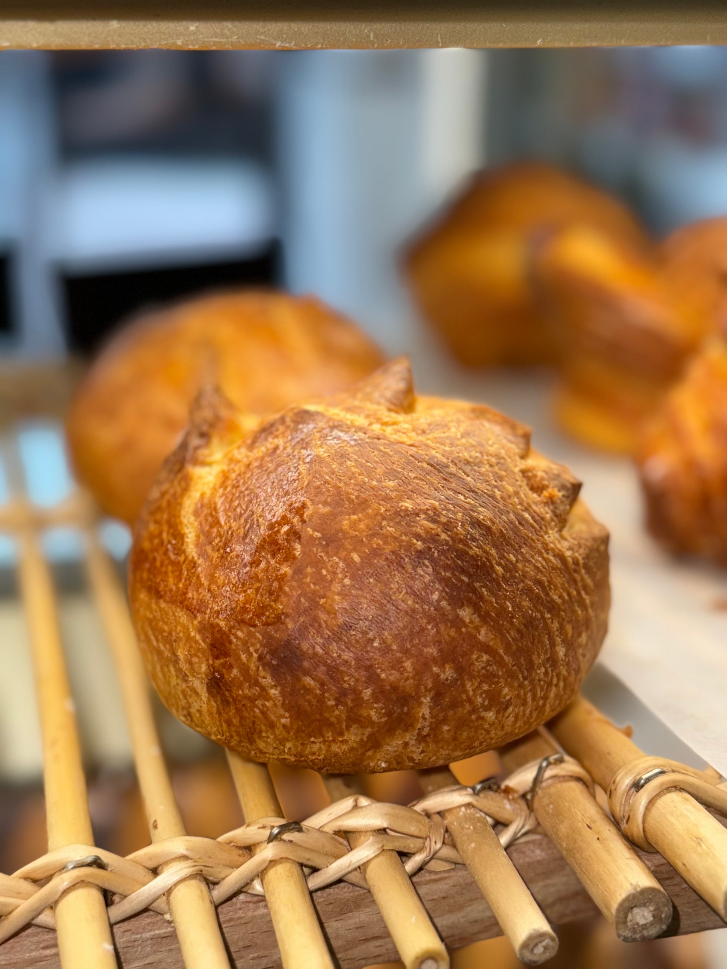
[request] will need to grip the bamboo rod at [594, 847], how wide is it
[reply] 13 mm
